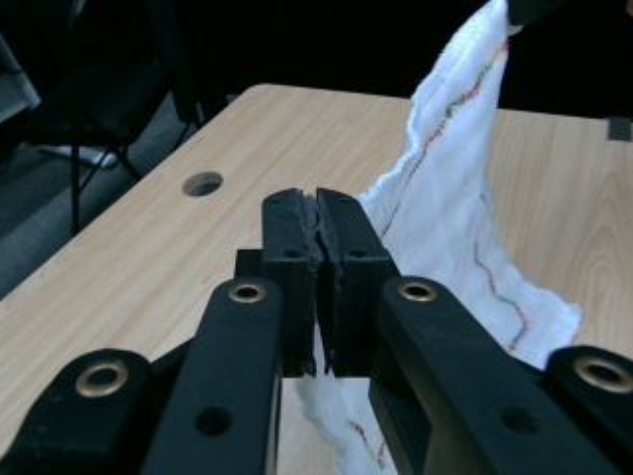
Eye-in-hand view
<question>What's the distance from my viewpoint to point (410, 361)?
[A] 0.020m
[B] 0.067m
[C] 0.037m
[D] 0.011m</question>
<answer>B</answer>
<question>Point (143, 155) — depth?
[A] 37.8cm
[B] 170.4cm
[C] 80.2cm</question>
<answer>B</answer>
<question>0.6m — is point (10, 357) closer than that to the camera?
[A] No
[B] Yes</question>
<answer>B</answer>
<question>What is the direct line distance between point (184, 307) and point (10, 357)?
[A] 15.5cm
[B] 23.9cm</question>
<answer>A</answer>
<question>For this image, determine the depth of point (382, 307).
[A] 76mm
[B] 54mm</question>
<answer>A</answer>
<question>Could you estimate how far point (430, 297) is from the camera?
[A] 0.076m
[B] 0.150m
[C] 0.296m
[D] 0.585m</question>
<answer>A</answer>
